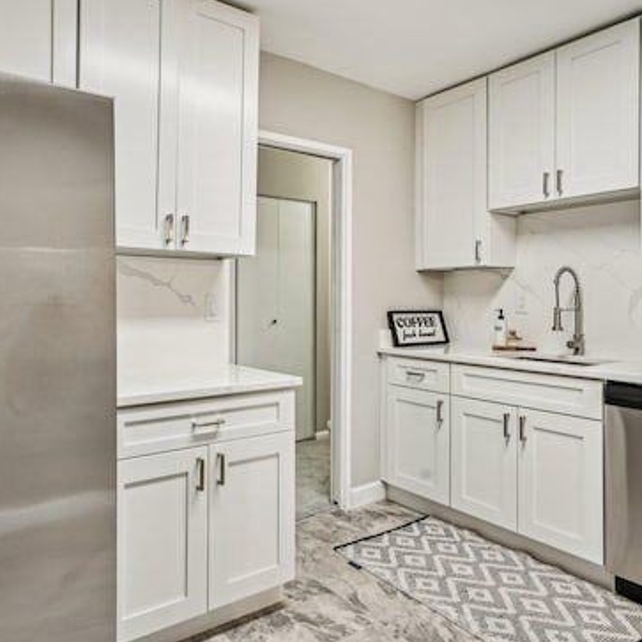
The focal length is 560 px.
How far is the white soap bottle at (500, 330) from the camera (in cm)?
326.8
